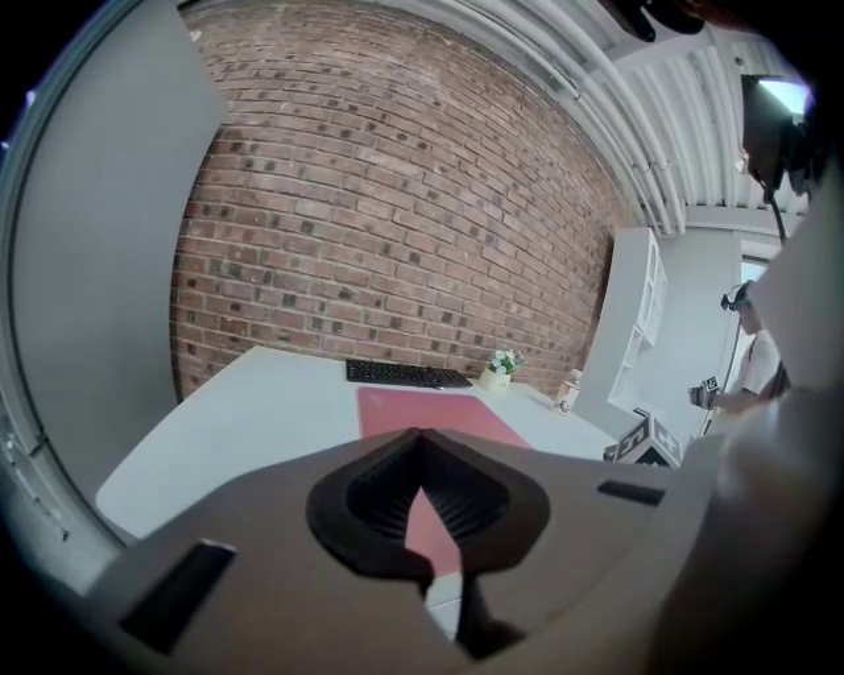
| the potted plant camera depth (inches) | 29 |
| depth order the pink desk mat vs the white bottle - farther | white bottle |
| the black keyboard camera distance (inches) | 23 |
